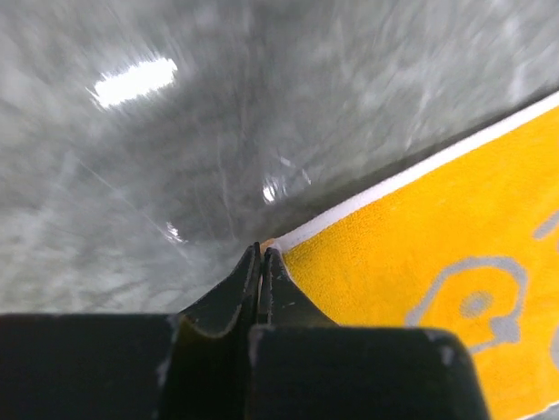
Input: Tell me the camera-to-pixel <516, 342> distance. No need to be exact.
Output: Roughly 22 centimeters.
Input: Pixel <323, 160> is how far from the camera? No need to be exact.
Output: Depth: 16 centimeters.
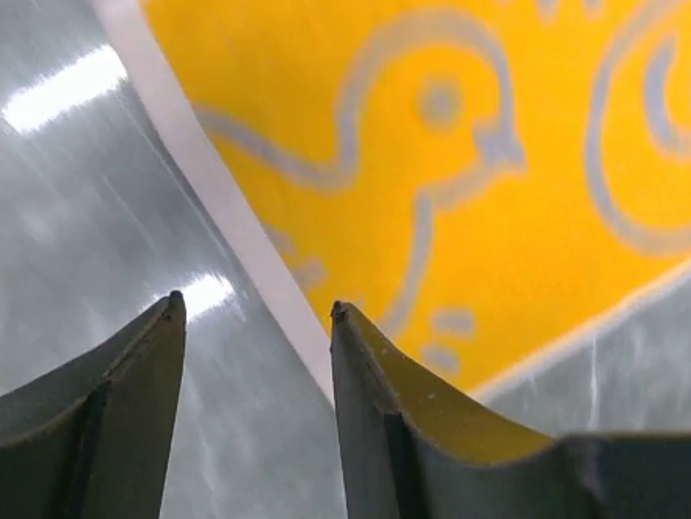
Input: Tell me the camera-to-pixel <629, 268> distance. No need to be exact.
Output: Roughly 31 centimeters.
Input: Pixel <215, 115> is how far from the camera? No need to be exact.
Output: Depth: 24 centimeters.
